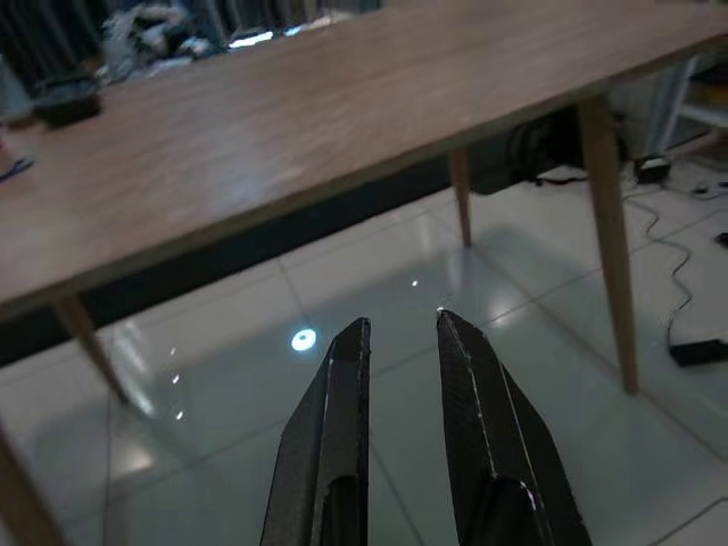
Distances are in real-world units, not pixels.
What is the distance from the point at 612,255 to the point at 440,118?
1.675ft

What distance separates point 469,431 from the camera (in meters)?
0.08

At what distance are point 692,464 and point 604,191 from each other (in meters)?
0.51

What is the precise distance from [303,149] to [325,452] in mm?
380

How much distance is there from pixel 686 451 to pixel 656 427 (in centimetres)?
5.6

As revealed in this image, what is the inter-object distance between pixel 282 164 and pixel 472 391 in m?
0.36

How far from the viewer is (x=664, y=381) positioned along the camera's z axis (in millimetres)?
924

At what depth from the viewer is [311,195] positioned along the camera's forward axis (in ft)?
1.25

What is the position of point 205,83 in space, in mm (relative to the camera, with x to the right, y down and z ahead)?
(-262, -304, 748)

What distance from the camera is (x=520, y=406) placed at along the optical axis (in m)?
0.08

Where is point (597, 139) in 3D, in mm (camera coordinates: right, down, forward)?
(326, -187, 654)

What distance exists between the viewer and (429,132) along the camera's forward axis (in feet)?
1.34

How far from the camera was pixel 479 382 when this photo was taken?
80 millimetres

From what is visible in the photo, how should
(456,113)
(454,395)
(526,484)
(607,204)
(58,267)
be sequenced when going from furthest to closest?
(607,204), (456,113), (58,267), (454,395), (526,484)

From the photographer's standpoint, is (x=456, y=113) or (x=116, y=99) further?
(x=116, y=99)

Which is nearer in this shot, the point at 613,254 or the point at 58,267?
the point at 58,267

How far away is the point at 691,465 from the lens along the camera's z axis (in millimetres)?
804

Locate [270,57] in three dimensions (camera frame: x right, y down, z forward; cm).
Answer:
(-16.5, -36.3, 78.4)

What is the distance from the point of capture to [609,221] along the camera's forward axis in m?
0.74

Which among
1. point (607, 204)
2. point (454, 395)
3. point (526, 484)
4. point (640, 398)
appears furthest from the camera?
point (640, 398)

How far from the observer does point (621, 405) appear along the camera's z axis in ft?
2.97

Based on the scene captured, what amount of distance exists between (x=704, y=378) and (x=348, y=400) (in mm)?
1085

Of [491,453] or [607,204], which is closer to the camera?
[491,453]
